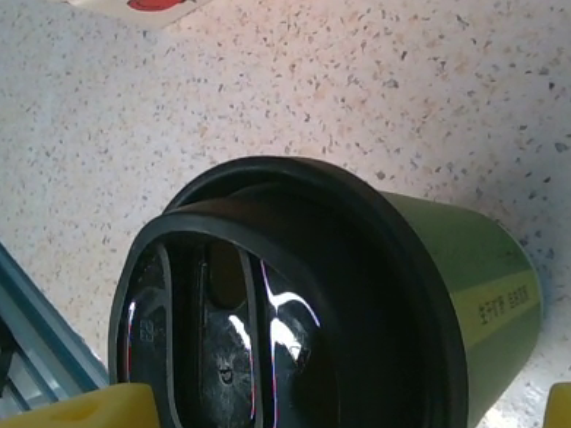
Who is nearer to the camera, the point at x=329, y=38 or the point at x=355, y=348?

point at x=355, y=348

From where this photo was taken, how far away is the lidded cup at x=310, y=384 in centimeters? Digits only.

10.0

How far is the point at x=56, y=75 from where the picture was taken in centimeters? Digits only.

39.1

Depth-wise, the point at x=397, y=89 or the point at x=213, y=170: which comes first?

point at x=213, y=170

